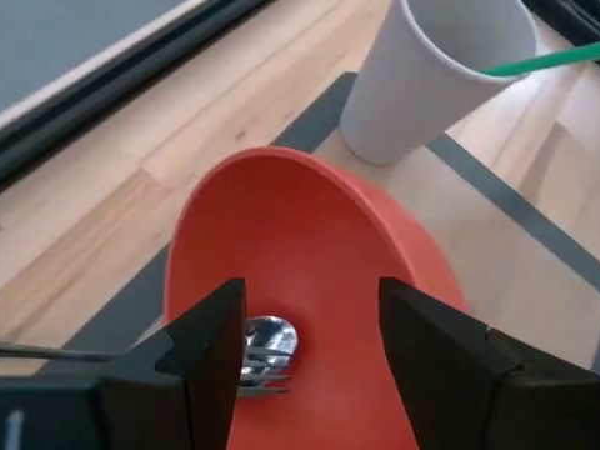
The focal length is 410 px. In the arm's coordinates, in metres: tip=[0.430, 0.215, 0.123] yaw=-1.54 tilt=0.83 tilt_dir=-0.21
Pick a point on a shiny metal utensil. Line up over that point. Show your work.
Shiny metal utensil: at (269, 340)
Spot straight below the gripper: (250, 352)
Offset right in the picture ≈ 0.009 m
Offset up in the picture ≈ 0.006 m
Picture right, in the arm's axes = (cos(yaw), sin(yaw)) = (cos(-1.54), sin(-1.54)) = (0.031, -1.000)
Picture up, in the arm's axes = (-sin(yaw), cos(yaw)) = (1.000, 0.031)
Move = offset right · picture right + offset up · picture up = 0.009 · (0.031, -1.000) + 0.006 · (1.000, 0.031) = (0.006, -0.009) m
Goal = tip + move = (0.430, 0.215) + (0.006, -0.009) = (0.436, 0.206) m
Length of the move = √(0.006² + (-0.009)²) = 0.011 m
Lined up already (within 0.02 m)? 0.011 < 0.02, so yes
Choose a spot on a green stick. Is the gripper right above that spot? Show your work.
Green stick: at (575, 53)
Spot straight below the gripper: (250, 352)
Offset right in the picture ≈ 0.119 m
Offset up in the picture ≈ 0.113 m
Picture right, in the arm's axes = (cos(yaw), sin(yaw)) = (cos(-1.54), sin(-1.54)) = (0.031, -1.000)
Picture up, in the arm's axes = (-sin(yaw), cos(yaw)) = (1.000, 0.031)
Move = offset right · picture right + offset up · picture up = 0.119 · (0.031, -1.000) + 0.113 · (1.000, 0.031) = (0.117, -0.115) m
Goal = tip + move = (0.430, 0.215) + (0.117, -0.115) = (0.547, 0.100) m
Length of the move = √(0.117² + (-0.115)²) = 0.164 m
Lined up (within 0.02 m)? 0.164 ≥ 0.02, so no
